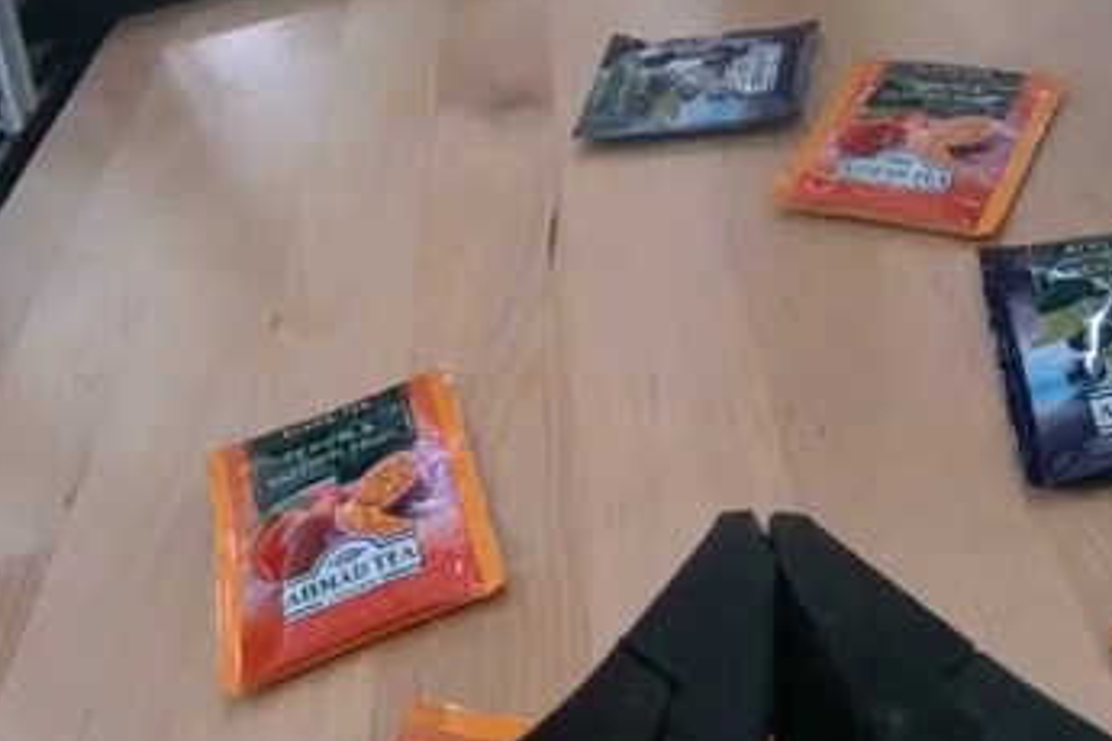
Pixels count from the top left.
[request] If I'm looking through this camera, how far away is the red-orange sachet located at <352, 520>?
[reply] Somewhere near 24.7cm.
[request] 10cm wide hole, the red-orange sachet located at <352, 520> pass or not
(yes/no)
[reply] Yes
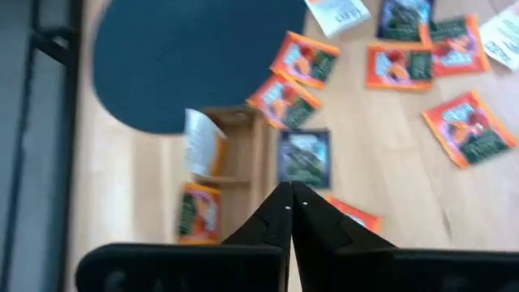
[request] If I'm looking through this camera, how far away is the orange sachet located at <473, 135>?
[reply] Somewhere near 29.3cm.
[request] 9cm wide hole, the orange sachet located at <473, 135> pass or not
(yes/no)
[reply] Yes
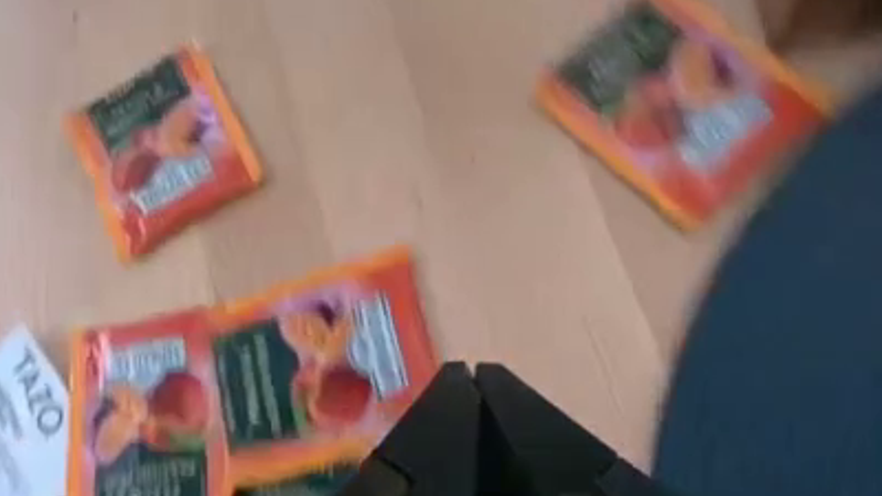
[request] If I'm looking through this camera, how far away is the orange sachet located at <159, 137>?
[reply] Somewhere near 28.7cm.
